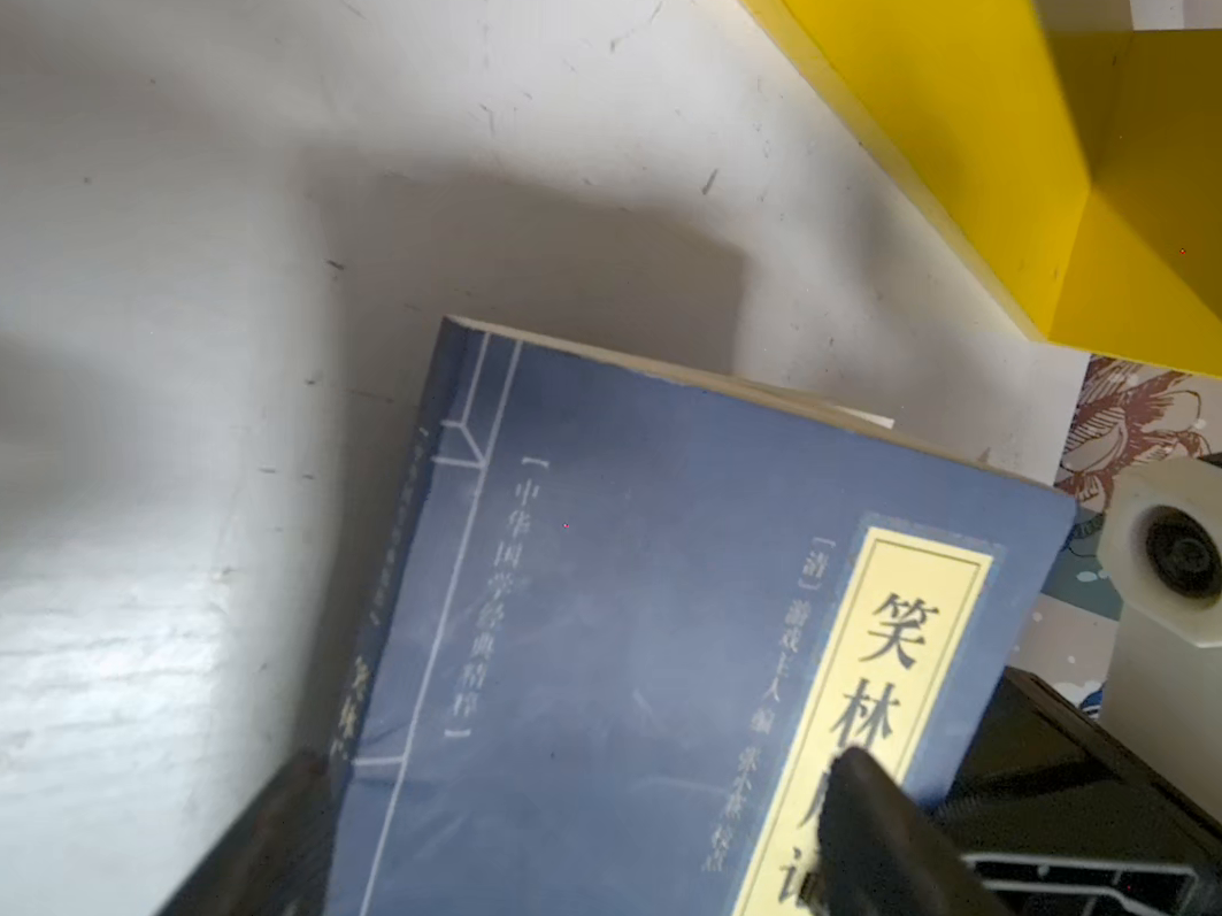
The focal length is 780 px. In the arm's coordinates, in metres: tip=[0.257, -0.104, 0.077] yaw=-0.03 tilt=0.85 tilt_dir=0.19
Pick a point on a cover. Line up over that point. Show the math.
Cover: at (609, 626)
Where the gripper would land: (403, 666)
Gap right in the image ≈ 0.030 m
Gap up in the image ≈ -0.003 m
Image right, in the arm's axes = (cos(yaw), sin(yaw)) = (cos(-0.03), sin(-0.03)) = (1.000, -0.030)
Image up, in the arm's axes = (-sin(yaw), cos(yaw)) = (0.030, 1.000)
Move = gap right × image right + gap up × image up = 0.030 × (1.000, -0.030) + (-0.003) × (0.030, 1.000) = (0.030, -0.004) m
New position = tip + move = (0.257, -0.104) + (0.030, -0.004) = (0.287, -0.108) m
Distance to move = √(0.030² + (-0.004)²) = 0.030 m
Lined up already (within 0.02 m)? 0.030 ≥ 0.02, so no
